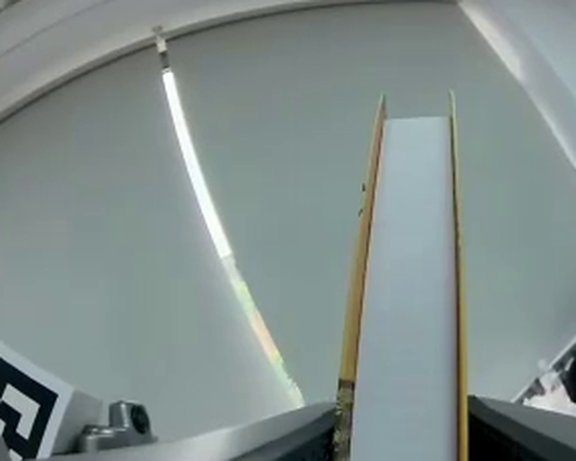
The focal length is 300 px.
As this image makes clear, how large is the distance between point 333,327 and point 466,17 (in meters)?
1.954

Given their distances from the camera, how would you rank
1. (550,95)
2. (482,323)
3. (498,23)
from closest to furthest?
1. (482,323)
2. (550,95)
3. (498,23)

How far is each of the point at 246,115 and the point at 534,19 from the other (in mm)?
1765

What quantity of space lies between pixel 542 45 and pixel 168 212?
199.9 cm

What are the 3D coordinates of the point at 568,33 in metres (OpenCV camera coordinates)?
(1.634, -1.381, 1.221)

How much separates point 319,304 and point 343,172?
491 millimetres

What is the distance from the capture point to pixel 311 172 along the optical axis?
1.136m

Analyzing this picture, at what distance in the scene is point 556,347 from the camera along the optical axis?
0.855 metres

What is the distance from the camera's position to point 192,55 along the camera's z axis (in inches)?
52.86

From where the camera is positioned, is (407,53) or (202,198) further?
(407,53)

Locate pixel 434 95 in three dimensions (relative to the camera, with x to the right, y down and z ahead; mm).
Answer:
(628, -651, 1254)

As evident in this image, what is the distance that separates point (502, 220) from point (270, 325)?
3.250 feet

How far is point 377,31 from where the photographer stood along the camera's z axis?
139.1cm

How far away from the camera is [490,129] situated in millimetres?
1192

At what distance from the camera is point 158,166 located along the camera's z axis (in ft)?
4.003

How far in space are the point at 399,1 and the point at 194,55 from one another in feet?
3.794

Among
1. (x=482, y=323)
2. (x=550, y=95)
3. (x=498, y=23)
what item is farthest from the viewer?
(x=498, y=23)

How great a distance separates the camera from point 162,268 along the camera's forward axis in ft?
3.636

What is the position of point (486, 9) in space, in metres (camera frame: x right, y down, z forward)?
(1.046, -1.405, 1.369)

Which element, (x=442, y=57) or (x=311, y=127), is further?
(x=442, y=57)

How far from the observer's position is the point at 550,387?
27.33 inches

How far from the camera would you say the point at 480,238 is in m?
1.023

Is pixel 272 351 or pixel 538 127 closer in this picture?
pixel 272 351
